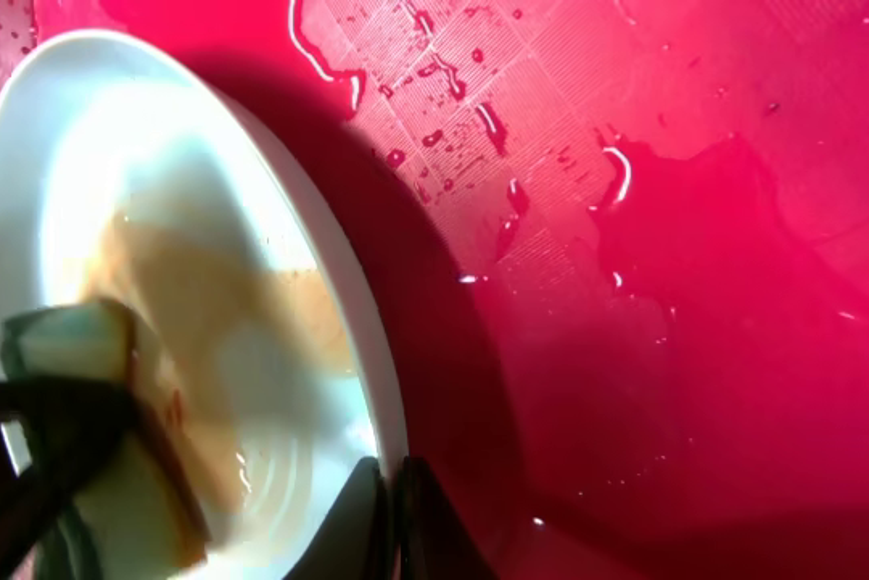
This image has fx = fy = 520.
To face the plate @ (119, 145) head-on, the hand should translate 7.4 centimetres to the left and 4.8 centimetres up.
Along the tool axis, the plate sits beyond the tool tip by 7.2 centimetres.
